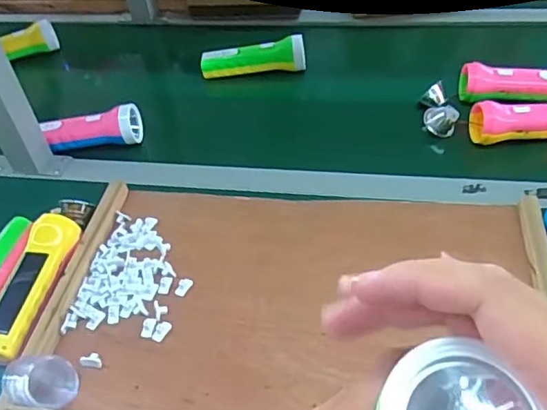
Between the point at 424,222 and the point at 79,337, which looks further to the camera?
the point at 424,222

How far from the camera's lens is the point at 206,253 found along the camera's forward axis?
57.9 cm

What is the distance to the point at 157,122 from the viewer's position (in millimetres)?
1159

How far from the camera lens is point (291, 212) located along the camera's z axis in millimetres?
615

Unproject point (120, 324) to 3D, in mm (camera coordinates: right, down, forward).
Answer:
(-148, 115, 533)

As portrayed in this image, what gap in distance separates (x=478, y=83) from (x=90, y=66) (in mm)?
792

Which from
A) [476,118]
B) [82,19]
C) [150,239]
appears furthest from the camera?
[82,19]

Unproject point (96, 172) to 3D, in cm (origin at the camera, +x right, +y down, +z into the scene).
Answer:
(-24.1, -4.4, 75.0)

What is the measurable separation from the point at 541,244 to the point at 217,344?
32.4cm

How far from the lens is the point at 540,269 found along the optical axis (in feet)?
1.677

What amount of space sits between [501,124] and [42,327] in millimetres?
553

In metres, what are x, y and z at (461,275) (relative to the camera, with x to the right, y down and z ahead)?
(0.058, 0.022, 0.170)

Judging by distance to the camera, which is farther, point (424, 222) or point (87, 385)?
point (424, 222)

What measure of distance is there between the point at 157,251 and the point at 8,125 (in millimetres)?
262

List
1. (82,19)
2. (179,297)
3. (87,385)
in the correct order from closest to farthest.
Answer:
(87,385), (179,297), (82,19)

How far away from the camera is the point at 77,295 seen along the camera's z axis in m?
0.550

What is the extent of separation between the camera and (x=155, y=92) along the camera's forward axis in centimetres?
112.1

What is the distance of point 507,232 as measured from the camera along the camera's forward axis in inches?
22.05

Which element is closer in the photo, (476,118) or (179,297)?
(179,297)

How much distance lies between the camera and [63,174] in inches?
28.57

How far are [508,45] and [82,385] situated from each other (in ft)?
2.975

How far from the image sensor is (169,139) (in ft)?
3.883

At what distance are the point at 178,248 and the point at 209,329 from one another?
4.31 inches
